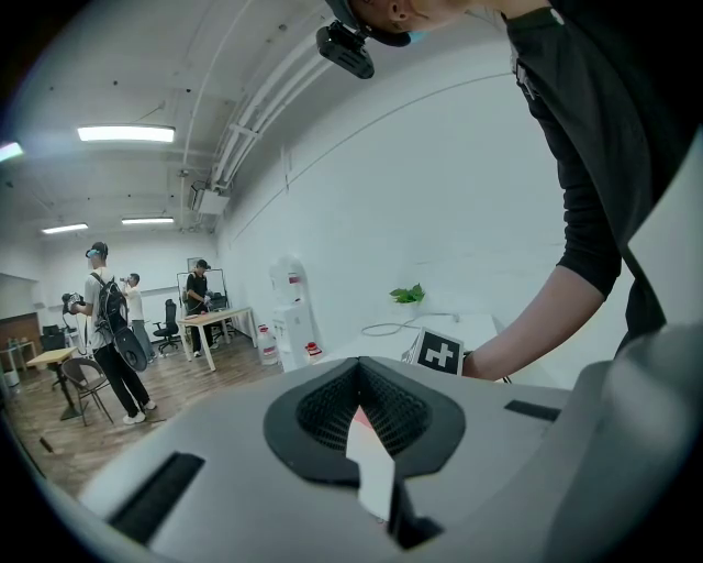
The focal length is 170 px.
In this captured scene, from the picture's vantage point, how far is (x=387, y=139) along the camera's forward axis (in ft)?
3.184

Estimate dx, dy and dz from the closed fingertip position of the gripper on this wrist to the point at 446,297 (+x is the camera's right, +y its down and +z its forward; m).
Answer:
(0.528, 0.051, 0.780)

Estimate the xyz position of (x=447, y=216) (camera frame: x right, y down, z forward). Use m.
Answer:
(0.530, -0.361, 0.839)

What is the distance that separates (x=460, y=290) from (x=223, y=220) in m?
4.882

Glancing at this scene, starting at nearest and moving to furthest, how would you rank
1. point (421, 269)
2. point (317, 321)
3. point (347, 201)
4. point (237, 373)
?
point (421, 269), point (347, 201), point (317, 321), point (237, 373)

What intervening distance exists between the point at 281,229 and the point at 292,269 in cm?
60.6

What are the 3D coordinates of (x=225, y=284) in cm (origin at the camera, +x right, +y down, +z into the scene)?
(-328.9, 12.1, 363.1)

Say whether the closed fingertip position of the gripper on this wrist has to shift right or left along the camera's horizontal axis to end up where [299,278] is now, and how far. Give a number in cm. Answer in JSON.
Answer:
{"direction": "left", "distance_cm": 55.8}

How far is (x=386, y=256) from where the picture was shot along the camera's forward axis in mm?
1093

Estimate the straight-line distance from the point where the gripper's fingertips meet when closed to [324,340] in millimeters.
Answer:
1562

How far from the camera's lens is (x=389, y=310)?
1.115 metres

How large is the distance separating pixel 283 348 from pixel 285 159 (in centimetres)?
213.7

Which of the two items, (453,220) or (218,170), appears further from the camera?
(218,170)

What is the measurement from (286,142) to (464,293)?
8.196 ft

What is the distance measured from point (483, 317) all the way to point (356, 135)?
1.572 m

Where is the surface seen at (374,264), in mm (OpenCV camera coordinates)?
(138, -106, 1151)

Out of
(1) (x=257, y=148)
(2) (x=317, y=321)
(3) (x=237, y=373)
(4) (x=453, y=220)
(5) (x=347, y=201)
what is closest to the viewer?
(4) (x=453, y=220)

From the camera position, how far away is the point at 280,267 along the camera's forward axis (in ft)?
4.881

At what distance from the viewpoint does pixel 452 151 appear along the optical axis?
2.475 feet

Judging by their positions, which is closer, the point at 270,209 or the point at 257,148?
the point at 270,209

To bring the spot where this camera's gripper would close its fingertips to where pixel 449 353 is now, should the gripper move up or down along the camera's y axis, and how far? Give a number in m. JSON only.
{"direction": "down", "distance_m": 0.040}

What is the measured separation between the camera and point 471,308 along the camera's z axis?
80.9 cm

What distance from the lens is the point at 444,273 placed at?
88.6 cm

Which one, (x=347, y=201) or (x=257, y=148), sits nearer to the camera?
(x=347, y=201)

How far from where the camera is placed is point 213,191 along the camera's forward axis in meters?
2.217

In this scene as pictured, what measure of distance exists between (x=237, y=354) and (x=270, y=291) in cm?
138.5

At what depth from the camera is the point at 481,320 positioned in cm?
69.2
